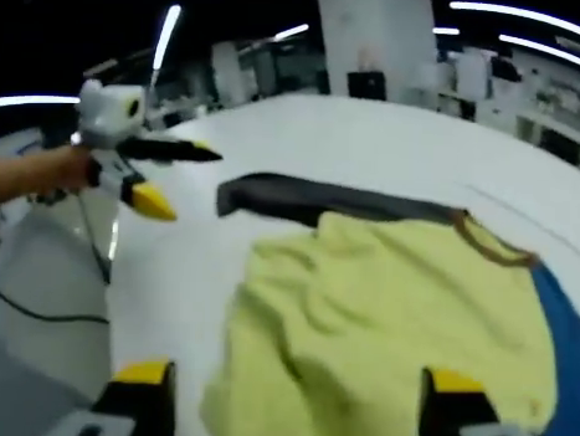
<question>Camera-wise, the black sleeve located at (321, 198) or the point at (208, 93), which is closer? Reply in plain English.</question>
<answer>The black sleeve located at (321, 198) is closer to the camera.</answer>
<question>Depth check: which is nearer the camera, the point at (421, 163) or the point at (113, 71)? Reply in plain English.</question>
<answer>The nearer one is the point at (421, 163).</answer>
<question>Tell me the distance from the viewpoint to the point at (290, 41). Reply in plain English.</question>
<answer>Roughly 420.7 cm from the viewpoint.</answer>
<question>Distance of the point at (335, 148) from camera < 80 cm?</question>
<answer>yes</answer>
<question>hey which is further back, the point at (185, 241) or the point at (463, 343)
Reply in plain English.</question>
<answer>The point at (185, 241), it's more distant.</answer>
